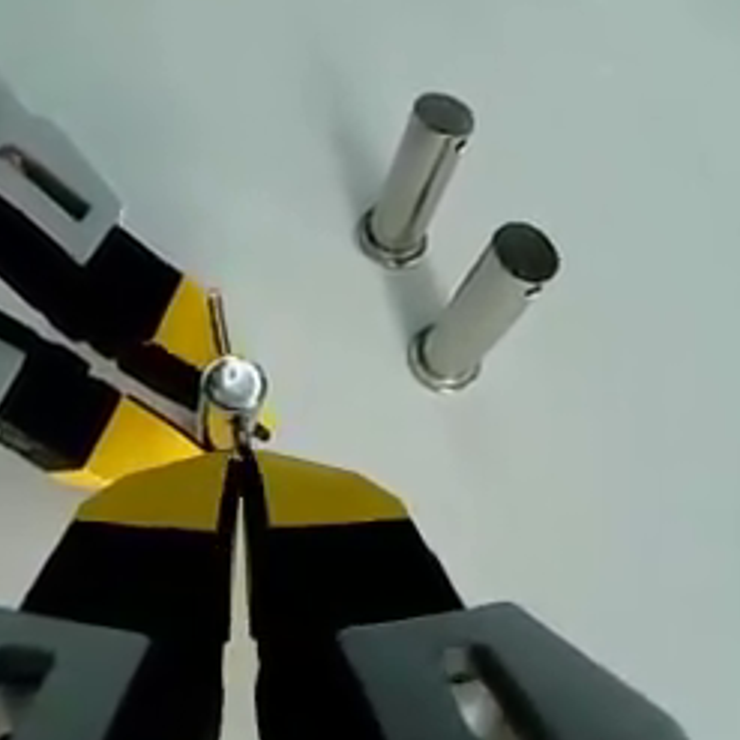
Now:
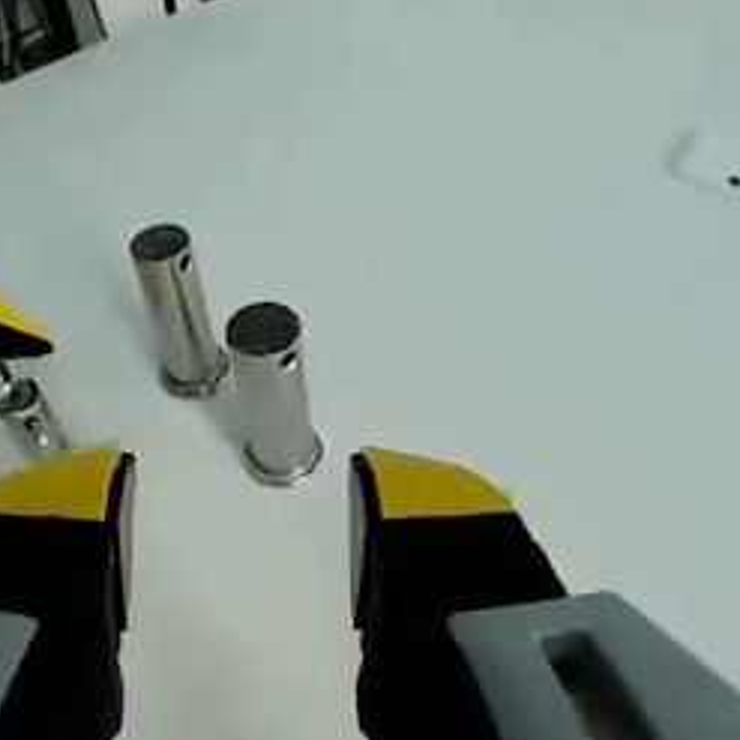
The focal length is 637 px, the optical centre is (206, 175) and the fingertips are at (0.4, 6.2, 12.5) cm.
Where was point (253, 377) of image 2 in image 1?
[486, 288]
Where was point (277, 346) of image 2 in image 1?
[533, 276]
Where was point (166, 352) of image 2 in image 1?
[381, 208]
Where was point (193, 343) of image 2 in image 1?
[414, 212]
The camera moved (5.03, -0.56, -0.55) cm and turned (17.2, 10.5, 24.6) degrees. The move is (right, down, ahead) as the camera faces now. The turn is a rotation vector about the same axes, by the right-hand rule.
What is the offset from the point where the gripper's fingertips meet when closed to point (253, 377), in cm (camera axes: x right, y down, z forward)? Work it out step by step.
In image 1: (486, 288)
Lens distortion: too large to triangulate
Depth: about 16.0 cm
Right of the camera: about 1.2 cm
Down from the camera: about 5.3 cm
Offset = (right, down, depth) - fingertips = (1.2, 5.3, 16.0) - (0.4, 6.2, 12.5) = (0.8, -0.9, 3.5) cm
Between the fingers? no
